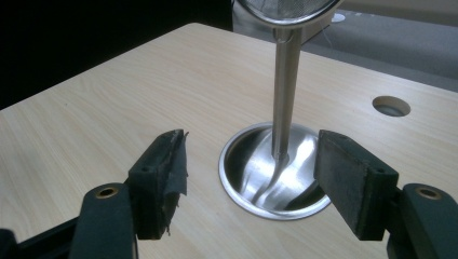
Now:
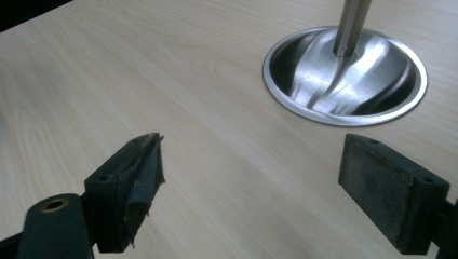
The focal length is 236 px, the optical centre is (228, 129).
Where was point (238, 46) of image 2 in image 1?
[200, 140]
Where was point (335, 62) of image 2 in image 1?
[273, 162]
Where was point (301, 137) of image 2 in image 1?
[246, 231]
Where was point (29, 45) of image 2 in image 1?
[15, 131]
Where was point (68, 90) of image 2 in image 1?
[50, 181]
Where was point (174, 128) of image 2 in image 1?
hidden
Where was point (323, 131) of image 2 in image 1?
[263, 224]
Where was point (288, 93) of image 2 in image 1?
[238, 189]
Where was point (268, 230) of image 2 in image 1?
out of view
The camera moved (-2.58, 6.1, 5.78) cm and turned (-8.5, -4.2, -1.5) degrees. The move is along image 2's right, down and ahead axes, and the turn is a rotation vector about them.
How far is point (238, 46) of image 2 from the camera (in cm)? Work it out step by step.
Match in image 1: (200, 140)
Lens distortion: small
Without the rotation = (200, 140) rotated by (8.5, 4.2, 1.5) degrees = (218, 104)
Parallax in y = 104 - 46 = 58 px
Pixels from centre = 104 - 129 = -25 px
Depth = (focal length * move down - pixels from centre * move ahead) / parallax = (236 * 6.1 - (-25) * 5.78) / 58 = (1439.6 - (-144.5)) / 58 = 1584.1 / 58 = 27.3 cm
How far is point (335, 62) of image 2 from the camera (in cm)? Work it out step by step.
Match in image 1: (273, 162)
Lens distortion: small
Without the rotation = (273, 162) rotated by (8.5, 4.2, 1.5) degrees = (290, 128)
Parallax in y = 128 - 62 = 66 px
Pixels from centre = 128 - 129 = -1 px
Depth = (focal length * move down - pixels from centre * move ahead) / parallax = (236 * 6.1 - (-1) * 5.78) / 66 = (1439.6 - (-5.78)) / 66 = 1445.38 / 66 = 21.9 cm
